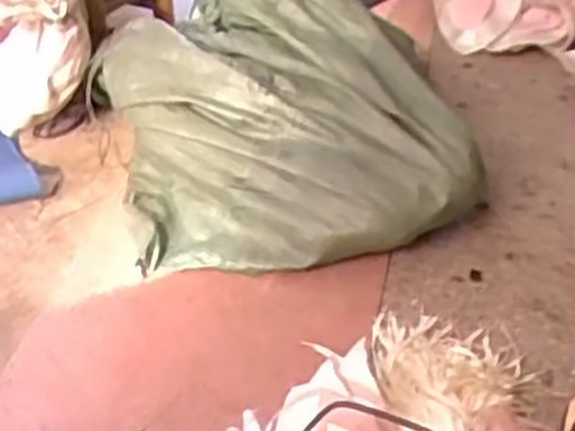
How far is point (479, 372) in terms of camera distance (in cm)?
115.7

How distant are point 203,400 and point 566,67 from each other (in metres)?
1.243

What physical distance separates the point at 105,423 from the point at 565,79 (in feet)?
4.354

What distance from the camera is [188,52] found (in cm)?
154.0

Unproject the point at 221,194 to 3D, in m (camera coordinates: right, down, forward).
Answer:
(-0.112, -0.035, 1.428)

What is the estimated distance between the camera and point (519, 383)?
119.2 centimetres

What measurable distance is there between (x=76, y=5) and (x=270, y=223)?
0.586m

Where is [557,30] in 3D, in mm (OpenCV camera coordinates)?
(661, -450, 2099)

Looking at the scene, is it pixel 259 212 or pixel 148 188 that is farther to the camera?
pixel 148 188

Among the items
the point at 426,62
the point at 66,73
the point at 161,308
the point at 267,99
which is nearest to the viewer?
the point at 161,308

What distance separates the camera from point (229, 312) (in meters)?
1.307

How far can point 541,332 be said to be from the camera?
1.290 metres

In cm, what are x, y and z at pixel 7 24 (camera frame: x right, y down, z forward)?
(-51.2, -34.8, 155.5)

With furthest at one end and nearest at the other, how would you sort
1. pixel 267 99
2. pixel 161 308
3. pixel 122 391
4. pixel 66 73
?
pixel 66 73, pixel 267 99, pixel 161 308, pixel 122 391

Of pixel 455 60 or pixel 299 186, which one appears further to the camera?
pixel 455 60

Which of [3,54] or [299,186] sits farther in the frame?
[3,54]

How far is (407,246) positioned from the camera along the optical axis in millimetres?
1402

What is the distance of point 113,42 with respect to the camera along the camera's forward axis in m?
1.632

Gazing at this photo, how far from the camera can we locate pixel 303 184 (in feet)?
4.417

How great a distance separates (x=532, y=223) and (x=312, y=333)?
0.497 m

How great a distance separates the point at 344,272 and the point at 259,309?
0.517ft

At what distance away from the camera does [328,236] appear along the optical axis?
4.340 feet

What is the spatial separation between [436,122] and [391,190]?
0.535ft
